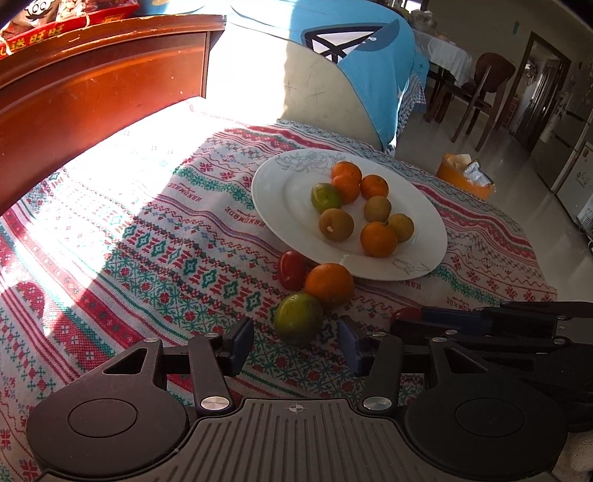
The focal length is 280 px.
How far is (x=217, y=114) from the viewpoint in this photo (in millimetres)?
371

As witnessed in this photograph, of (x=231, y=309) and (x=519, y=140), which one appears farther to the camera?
(x=519, y=140)

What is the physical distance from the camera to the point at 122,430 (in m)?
0.044

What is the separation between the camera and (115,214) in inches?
7.96

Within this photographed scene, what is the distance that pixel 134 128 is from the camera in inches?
11.44

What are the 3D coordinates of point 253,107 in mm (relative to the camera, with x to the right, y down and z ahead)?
(-73, -246, 407)

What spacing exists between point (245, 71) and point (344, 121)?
184mm

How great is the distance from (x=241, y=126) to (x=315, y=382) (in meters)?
0.339

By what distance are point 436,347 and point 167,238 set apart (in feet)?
0.640

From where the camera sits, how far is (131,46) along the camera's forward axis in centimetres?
21.8

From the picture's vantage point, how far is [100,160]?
24.0 centimetres

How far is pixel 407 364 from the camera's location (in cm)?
8.8

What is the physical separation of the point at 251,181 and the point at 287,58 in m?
0.230

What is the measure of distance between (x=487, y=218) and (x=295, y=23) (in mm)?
387

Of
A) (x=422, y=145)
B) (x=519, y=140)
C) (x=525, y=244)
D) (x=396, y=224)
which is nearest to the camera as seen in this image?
(x=396, y=224)

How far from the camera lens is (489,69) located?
1.214 meters

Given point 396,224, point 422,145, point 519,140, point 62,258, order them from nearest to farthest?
1. point 62,258
2. point 396,224
3. point 422,145
4. point 519,140

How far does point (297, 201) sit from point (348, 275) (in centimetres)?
10.8

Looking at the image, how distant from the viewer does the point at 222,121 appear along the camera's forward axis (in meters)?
0.358

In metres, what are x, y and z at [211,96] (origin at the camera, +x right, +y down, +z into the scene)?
(-0.154, -0.285, 0.418)

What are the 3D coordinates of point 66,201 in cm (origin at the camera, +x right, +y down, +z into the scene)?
(-22.4, -5.3, 19.5)

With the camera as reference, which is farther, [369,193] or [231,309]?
[369,193]

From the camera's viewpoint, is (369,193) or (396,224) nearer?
(396,224)
